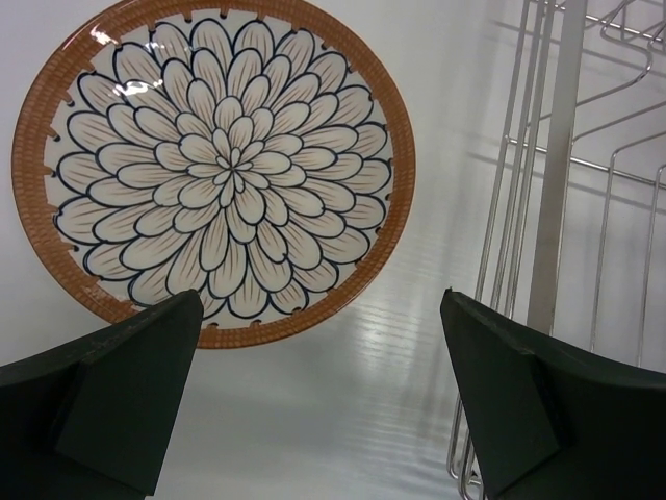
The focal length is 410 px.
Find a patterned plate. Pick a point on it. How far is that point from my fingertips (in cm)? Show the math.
Where the fingertips would meet: pixel (318, 301), depth ~ 14.9 cm
Patterned plate: pixel (223, 153), depth ~ 24.0 cm
Ahead = object depth - fingertip depth = 24.0 - 14.9 = 9.1 cm
Right of the fingertips ~ -6.0 cm
Down from the fingertips ~ -7.5 cm
Straight-line distance = sqrt(ahead**2 + right**2 + down**2) = sqrt(9.1**2 + (-6.0)**2 + (-7.5)**2) = 13.2 cm
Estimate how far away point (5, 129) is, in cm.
23.4
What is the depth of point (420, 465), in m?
0.229
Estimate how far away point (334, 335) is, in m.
0.237
